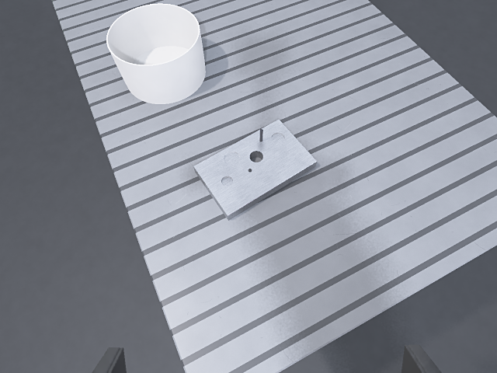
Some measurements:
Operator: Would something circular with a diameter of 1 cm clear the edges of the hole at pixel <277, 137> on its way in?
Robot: Yes.
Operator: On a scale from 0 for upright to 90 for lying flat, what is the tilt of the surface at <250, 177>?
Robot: 90 deg.
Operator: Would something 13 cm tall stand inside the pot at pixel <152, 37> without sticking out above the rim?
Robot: No.
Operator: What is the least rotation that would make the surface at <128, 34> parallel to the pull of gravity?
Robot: 1 deg.
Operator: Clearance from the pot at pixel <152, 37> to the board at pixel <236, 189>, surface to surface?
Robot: 14 cm.
